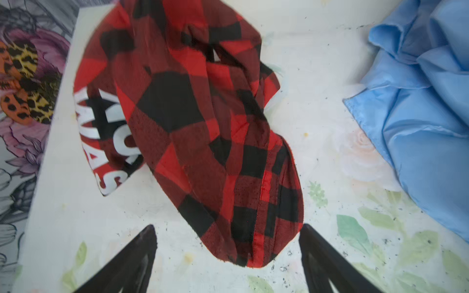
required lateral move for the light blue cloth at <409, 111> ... right
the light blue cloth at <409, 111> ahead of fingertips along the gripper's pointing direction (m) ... 0.171
